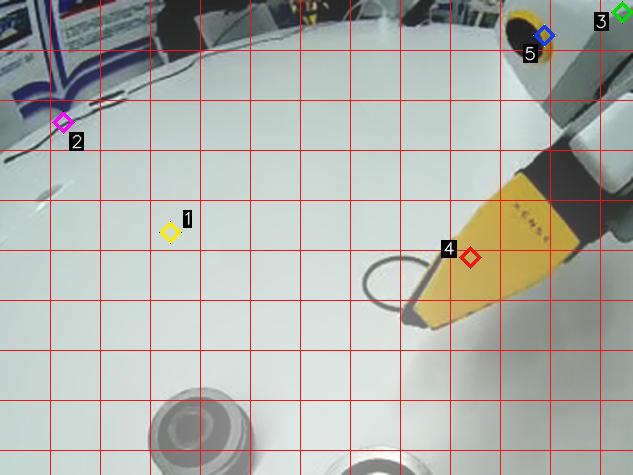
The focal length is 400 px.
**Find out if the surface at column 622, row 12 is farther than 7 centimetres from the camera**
yes

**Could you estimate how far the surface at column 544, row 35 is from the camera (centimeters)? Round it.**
14 centimetres

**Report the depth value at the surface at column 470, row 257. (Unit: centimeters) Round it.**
12 centimetres

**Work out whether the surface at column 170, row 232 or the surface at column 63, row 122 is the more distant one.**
the surface at column 63, row 122

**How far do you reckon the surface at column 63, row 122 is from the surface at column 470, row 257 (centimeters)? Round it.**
97 centimetres

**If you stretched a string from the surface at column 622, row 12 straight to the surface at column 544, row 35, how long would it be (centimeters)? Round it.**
4 centimetres

